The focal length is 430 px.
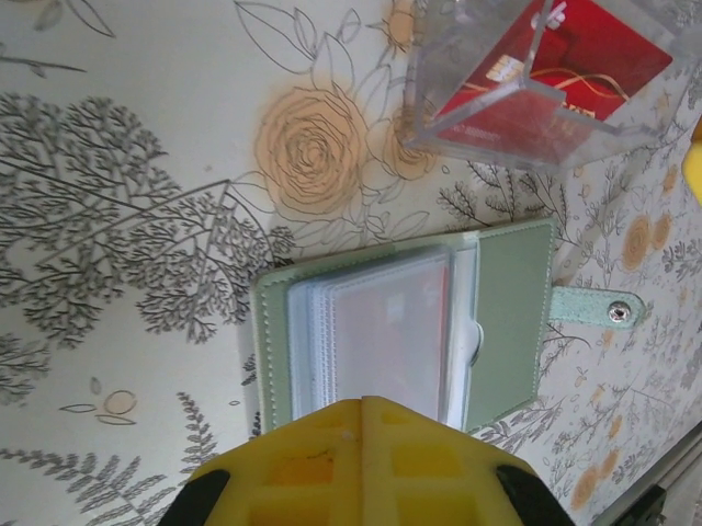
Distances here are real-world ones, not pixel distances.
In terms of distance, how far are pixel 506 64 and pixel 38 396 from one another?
15.5 cm

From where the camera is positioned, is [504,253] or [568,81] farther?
[504,253]

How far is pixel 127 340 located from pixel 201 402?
0.101ft

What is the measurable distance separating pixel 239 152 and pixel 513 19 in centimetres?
8.6

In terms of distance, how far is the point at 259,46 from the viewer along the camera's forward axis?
11.6cm

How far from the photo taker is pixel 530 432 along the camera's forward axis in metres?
0.26

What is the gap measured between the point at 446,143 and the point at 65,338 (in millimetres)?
133

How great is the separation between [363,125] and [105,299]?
0.09 metres

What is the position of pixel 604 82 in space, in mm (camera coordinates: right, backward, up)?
(92, -155, 67)

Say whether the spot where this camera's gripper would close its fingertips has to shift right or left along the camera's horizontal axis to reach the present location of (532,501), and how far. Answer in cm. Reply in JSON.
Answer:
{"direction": "right", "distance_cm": 2.1}

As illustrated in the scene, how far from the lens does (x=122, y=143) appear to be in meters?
0.10

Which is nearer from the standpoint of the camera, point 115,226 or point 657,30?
point 115,226

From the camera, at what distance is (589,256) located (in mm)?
256

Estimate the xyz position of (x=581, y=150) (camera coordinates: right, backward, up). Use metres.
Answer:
(0.099, -0.186, 0.050)

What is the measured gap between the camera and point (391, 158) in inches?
5.97

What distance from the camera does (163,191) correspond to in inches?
4.36

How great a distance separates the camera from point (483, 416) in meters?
0.21

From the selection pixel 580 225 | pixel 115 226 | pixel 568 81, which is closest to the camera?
pixel 115 226

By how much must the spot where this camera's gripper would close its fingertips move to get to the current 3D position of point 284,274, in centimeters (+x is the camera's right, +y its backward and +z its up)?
(-2.3, -3.6, 3.1)

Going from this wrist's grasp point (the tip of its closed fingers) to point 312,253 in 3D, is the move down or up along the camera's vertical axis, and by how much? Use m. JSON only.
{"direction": "up", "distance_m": 0.038}

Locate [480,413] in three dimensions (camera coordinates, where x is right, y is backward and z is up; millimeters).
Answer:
(63, -211, -74)

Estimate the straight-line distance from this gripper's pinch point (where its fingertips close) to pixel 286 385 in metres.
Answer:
0.05

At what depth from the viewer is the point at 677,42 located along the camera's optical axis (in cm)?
15.0

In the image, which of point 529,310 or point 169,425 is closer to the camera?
point 169,425

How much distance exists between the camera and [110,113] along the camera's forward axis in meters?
0.10

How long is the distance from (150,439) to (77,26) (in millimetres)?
108

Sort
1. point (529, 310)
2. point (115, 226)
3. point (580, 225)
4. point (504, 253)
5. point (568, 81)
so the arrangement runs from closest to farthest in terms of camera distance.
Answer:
point (115, 226) → point (568, 81) → point (504, 253) → point (529, 310) → point (580, 225)
